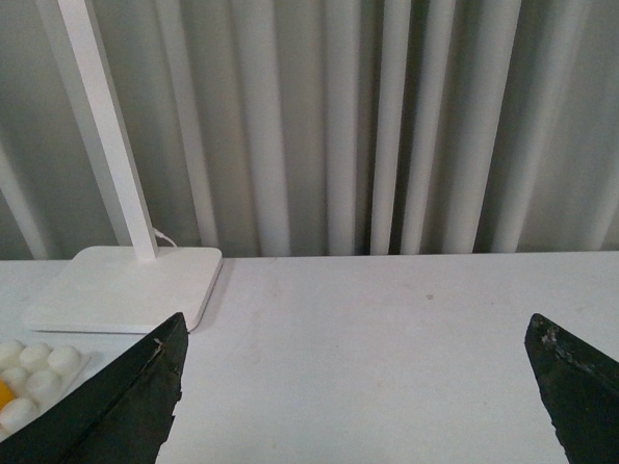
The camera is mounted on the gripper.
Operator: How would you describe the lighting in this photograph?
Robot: Soft and fairly even
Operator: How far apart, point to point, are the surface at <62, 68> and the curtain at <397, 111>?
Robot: 41.9cm
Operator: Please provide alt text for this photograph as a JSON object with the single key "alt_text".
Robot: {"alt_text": "Two dark gripper fingers over a pale table, with a white base and upright post, some rounded white objects, and a grey curtain behind."}
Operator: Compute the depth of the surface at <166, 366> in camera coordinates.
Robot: 8.7cm
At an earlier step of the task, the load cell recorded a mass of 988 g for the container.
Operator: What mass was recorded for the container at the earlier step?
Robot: The recorded mass of the container was 988 g.
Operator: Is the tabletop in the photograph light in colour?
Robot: Yes, the tabletop is light in colour.
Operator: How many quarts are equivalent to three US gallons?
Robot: Three US gallons are equivalent to 12 US quarts.
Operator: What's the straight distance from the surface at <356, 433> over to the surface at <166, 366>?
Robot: 31.8cm
